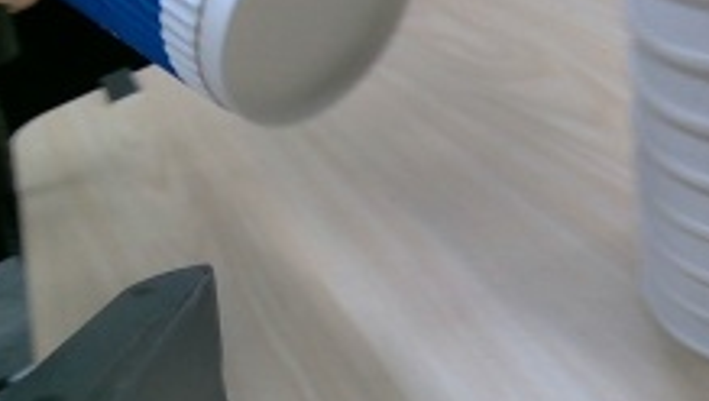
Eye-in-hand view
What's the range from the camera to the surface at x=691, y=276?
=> About 172 mm.
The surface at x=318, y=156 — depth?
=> About 334 mm.
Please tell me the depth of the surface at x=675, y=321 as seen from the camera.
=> About 188 mm.
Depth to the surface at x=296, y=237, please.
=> About 290 mm.
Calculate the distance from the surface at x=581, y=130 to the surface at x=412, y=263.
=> About 96 mm.
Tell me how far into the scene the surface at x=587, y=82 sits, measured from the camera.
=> About 316 mm.
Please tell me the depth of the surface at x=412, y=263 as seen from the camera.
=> About 254 mm.
